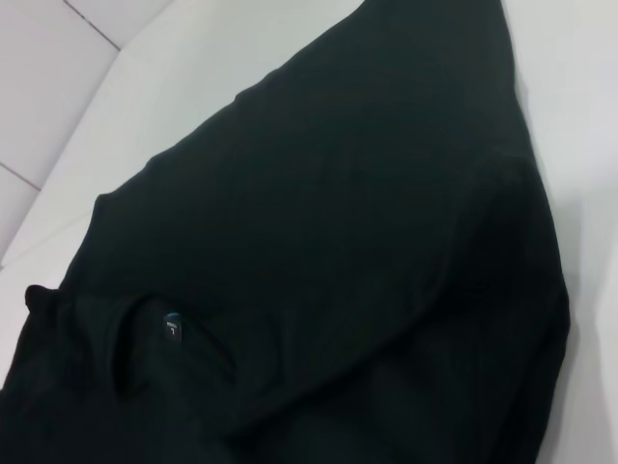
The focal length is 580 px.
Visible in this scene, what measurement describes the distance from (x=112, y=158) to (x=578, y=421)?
2.481 ft

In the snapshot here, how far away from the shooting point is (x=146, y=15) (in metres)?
1.224

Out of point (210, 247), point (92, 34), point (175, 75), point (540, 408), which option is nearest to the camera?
point (540, 408)

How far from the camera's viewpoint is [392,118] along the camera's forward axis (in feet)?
1.292

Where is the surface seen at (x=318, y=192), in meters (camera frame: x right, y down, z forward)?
(0.002, -0.028, 0.396)

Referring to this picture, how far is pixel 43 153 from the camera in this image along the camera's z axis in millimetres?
1091

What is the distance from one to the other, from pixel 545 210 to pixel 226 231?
9.72 inches

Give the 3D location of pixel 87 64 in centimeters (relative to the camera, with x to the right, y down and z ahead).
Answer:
(-46.8, -35.0, 121.7)

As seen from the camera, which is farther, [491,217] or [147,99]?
[147,99]

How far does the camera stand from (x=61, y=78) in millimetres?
1158

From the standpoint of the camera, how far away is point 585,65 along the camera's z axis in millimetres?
316

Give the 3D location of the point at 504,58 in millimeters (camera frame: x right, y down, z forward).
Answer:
(118, -109, 365)

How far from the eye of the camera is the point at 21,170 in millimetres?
1051

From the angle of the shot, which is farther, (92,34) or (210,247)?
(92,34)

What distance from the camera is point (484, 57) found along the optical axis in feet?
1.236

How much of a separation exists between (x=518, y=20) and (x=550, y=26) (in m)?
0.028

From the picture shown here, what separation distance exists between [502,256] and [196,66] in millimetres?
652

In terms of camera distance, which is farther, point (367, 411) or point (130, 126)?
point (130, 126)

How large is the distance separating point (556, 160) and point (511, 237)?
0.054 metres

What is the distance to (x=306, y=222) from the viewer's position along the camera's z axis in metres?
0.387

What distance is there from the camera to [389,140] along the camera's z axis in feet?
1.257

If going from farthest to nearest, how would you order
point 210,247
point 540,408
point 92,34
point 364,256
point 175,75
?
1. point 92,34
2. point 175,75
3. point 210,247
4. point 364,256
5. point 540,408

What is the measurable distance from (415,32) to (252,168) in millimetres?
162
